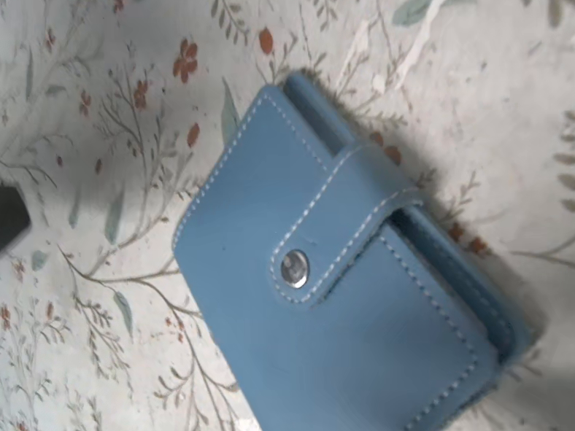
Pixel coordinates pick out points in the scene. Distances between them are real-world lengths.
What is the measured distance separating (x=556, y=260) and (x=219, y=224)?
0.323ft

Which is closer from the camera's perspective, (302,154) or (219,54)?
(302,154)

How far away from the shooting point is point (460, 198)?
0.12 m

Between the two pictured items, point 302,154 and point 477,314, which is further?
point 302,154

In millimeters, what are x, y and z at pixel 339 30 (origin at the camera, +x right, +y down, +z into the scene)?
(16, -51, 151)

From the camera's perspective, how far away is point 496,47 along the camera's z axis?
0.12 m

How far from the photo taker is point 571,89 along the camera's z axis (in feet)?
0.34

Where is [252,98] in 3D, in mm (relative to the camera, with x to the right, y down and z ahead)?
(-12, -38, 178)

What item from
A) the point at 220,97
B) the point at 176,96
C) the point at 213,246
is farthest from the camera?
the point at 176,96

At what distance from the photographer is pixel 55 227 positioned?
296mm

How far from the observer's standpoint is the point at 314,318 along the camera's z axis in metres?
0.13

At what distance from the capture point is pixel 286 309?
5.34 inches

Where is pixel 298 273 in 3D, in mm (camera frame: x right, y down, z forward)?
(3, 15, 130)

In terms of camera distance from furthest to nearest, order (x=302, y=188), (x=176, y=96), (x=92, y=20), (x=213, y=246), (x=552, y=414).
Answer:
(x=92, y=20)
(x=176, y=96)
(x=213, y=246)
(x=302, y=188)
(x=552, y=414)

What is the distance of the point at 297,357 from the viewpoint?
0.13m

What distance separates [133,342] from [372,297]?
15.1 centimetres

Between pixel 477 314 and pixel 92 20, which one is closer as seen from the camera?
pixel 477 314

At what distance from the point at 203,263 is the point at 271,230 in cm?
3.3

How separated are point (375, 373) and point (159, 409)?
0.13 m

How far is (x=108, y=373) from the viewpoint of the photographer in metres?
0.25

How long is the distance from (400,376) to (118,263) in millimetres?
171

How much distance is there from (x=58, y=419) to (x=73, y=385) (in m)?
0.03

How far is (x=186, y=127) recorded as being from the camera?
0.20m
